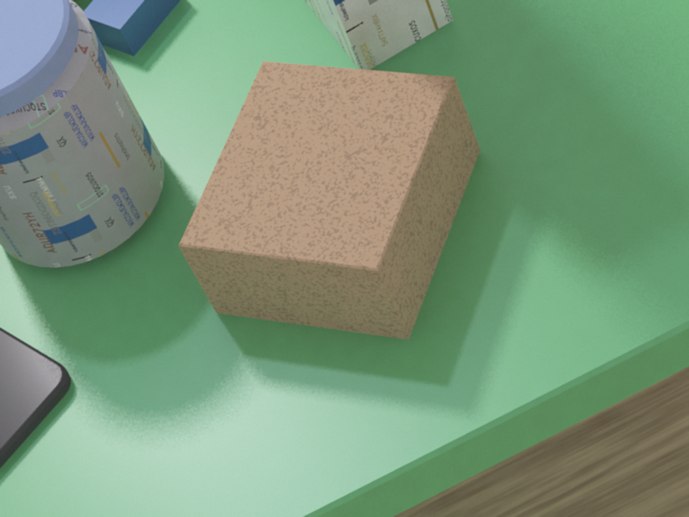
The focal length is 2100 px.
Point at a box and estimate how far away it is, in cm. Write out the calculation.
Position in the image: (333, 198)
Edges: (282, 321), (377, 71)
Size in pixels = √((377 − 282)² + (321 − 71)²) = 267 px
Physical size ≈ 12.1 cm
Depth = focal length × physical size ÷ size in pixels = 2100 × 12.1 ÷ 267 = 95.2 cm
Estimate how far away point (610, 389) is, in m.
0.901
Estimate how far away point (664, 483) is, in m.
1.791
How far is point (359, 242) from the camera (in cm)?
89.6
